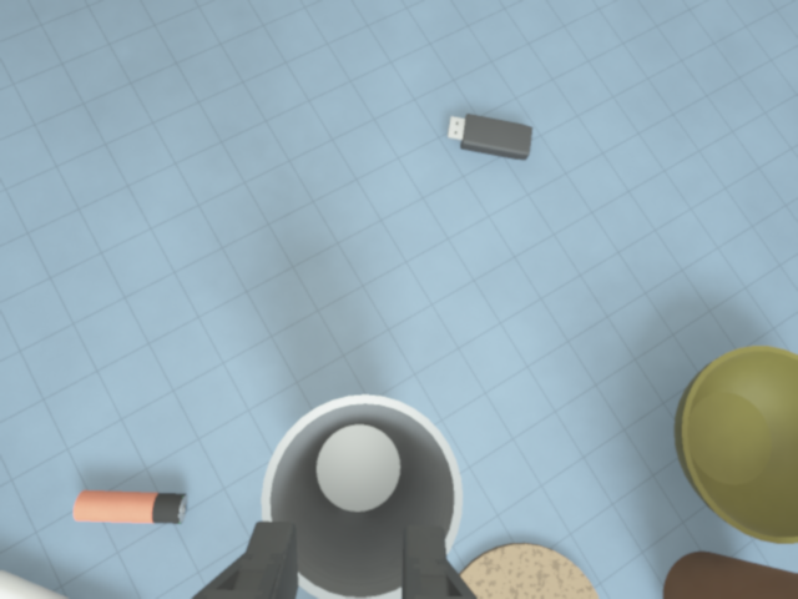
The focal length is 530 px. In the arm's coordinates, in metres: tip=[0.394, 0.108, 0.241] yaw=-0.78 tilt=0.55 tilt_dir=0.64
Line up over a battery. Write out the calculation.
Battery: at (131, 507)
Going straight down, the gripper lands at: (349, 471)
Gap right in the picture: about -0.105 m
Gap up in the picture: about -0.017 m
Picture right, in the arm's axes = (cos(yaw), sin(yaw)) = (cos(-0.78), sin(-0.78)) = (0.711, -0.703)
Picture up, in the arm's axes = (-sin(yaw), cos(yaw)) = (0.703, 0.711)
Move = gap right * picture right + gap up * picture up = -0.105 * (0.711, -0.703) + (-0.017) * (0.703, 0.711) = (-0.087, 0.062) m
Target = tip + move = (0.394, 0.108) + (-0.087, 0.062) = (0.307, 0.170) m
Distance to move = sqrt((-0.087)^2 + 0.062^2) = 0.107 m
Lined up before the move (within 0.02 m)? 0.107 >= 0.02, so no
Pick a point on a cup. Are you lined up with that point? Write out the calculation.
Cup: at (360, 493)
Going straight down, the gripper lands at: (349, 471)
Gap right in the picture: about 0.006 m
Gap up in the picture: about -0.011 m
Picture right, in the arm's axes = (cos(yaw), sin(yaw)) = (cos(-0.78), sin(-0.78)) = (0.711, -0.703)
Picture up, in the arm's axes = (-sin(yaw), cos(yaw)) = (0.703, 0.711)
Move = gap right * picture right + gap up * picture up = 0.006 * (0.711, -0.703) + (-0.011) * (0.703, 0.711) = (-0.003, -0.012) m
Target = tip + move = (0.394, 0.108) + (-0.003, -0.012) = (0.391, 0.096) m
Distance to move = sqrt((-0.003)^2 + (-0.012)^2) = 0.012 m
Lined up (within 0.02 m)? 0.012 < 0.02, so yes
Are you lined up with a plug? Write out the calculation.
Plug: at (491, 136)
Going straight down, the gripper lands at: (349, 471)
Gap right in the picture: about 0.077 m
Gap up in the picture: about 0.197 m
Picture right, in the arm's axes = (cos(yaw), sin(yaw)) = (cos(-0.78), sin(-0.78)) = (0.711, -0.703)
Picture up, in the arm's axes = (-sin(yaw), cos(yaw)) = (0.703, 0.711)
Move = gap right * picture right + gap up * picture up = 0.077 * (0.711, -0.703) + 0.197 * (0.703, 0.711) = (0.193, 0.086) m
Target = tip + move = (0.394, 0.108) + (0.193, 0.086) = (0.587, 0.194) m
Distance to move = sqrt(0.193^2 + 0.086^2) = 0.211 m
Lined up (within 0.02 m)? 0.211 >= 0.02, so no
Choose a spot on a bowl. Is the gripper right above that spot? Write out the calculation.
Bowl: at (745, 441)
Going straight down, the gripper lands at: (349, 471)
Gap right in the picture: about 0.226 m
Gap up in the picture: about 0.021 m
Picture right, in the arm's axes = (cos(yaw), sin(yaw)) = (cos(-0.78), sin(-0.78)) = (0.711, -0.703)
Picture up, in the arm's axes = (-sin(yaw), cos(yaw)) = (0.703, 0.711)
Move = gap right * picture right + gap up * picture up = 0.226 * (0.711, -0.703) + 0.021 * (0.703, 0.711) = (0.175, -0.144) m
Target = tip + move = (0.394, 0.108) + (0.175, -0.144) = (0.569, -0.036) m
Distance to move = sqrt(0.175^2 + (-0.144)^2) = 0.227 m
Lined up (within 0.02 m)? 0.227 >= 0.02, so no
